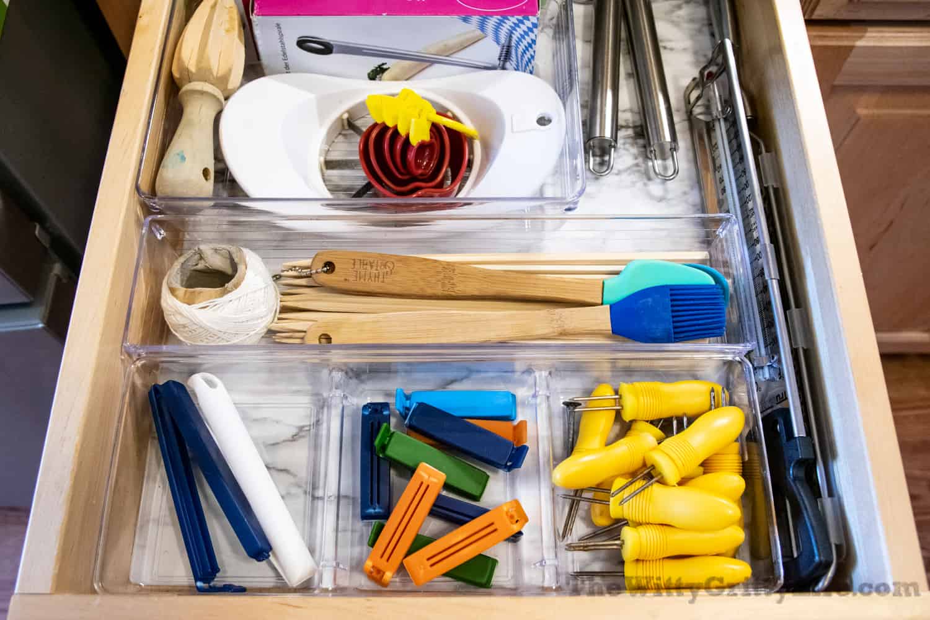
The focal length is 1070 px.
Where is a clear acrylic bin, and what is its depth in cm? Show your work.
Location: (327, 465)
Endpoints: (109, 478), (755, 432)
Apparent size = sqrt((755 - 109)^2 + (478 - 432)^2) = 648 px
True size ≈ 31.2 cm
Distance = focal length * true size / apparent size = 1070 * 31.2 / 648 = 51.5 cm
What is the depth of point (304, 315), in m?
0.526
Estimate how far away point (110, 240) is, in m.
0.502
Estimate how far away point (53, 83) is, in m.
0.538
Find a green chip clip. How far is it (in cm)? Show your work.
Location: (459, 573)
Endpoints: (371, 529), (493, 577)
Apparent size = sqrt((493 - 371)^2 + (577 - 529)^2) = 131 px
True size ≈ 6.0 cm
Distance = focal length * true size / apparent size = 1070 * 6.0 / 131 = 49.0 cm
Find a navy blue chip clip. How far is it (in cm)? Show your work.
Location: (184, 487)
Endpoints: (163, 383), (238, 591)
Apparent size = sqrt((238 - 163)^2 + (591 - 383)^2) = 221 px
True size ≈ 10.2 cm
Distance = focal length * true size / apparent size = 1070 * 10.2 / 221 = 49.4 cm
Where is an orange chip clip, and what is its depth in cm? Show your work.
Location: (403, 523)
Endpoints: (373, 580), (434, 467)
Apparent size = sqrt((434 - 373)^2 + (580 - 467)^2) = 128 px
True size ≈ 5.8 cm
Distance = focal length * true size / apparent size = 1070 * 5.8 / 128 = 48.5 cm
